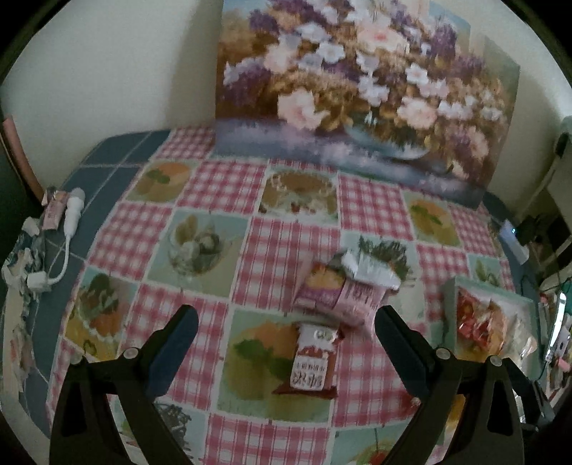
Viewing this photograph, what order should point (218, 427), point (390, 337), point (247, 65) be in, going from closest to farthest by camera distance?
point (390, 337) → point (218, 427) → point (247, 65)

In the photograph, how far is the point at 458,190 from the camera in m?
0.344

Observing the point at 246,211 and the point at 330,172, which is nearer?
the point at 246,211

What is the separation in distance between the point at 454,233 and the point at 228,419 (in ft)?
1.442

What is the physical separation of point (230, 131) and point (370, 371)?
416 mm

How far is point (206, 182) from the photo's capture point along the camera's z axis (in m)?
0.329

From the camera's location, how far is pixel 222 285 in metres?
0.239

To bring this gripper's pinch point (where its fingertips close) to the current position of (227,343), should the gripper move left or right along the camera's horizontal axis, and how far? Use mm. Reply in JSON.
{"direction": "left", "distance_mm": 59}

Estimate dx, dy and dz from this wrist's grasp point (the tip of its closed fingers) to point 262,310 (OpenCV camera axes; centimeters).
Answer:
(-2.4, 3.5, 9.7)

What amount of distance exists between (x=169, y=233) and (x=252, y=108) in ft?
0.792

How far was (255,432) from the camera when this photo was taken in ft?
0.504

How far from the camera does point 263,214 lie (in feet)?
0.977

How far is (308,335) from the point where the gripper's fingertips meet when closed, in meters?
0.082

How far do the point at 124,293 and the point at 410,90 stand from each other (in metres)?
0.520

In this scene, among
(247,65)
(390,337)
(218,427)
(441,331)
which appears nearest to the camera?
(390,337)

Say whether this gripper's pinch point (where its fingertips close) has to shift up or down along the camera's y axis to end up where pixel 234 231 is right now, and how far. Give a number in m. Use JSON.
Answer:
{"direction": "up", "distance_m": 0.052}

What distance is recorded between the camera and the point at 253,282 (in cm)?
24.5

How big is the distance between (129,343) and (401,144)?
1.637 feet

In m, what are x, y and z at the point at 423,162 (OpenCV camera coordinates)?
(0.259, -0.154, 0.328)

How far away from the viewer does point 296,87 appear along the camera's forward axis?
28.3 cm

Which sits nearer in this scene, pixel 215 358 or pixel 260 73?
pixel 215 358

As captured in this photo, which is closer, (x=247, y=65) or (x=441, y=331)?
(x=441, y=331)

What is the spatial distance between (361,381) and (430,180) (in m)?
0.375

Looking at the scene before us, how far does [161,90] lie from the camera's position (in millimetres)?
355

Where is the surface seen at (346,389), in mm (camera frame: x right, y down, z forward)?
(63, 148, 184)

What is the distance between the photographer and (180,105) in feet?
1.283

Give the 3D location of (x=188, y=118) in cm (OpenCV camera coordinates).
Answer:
(-22.7, -29.9, 41.9)
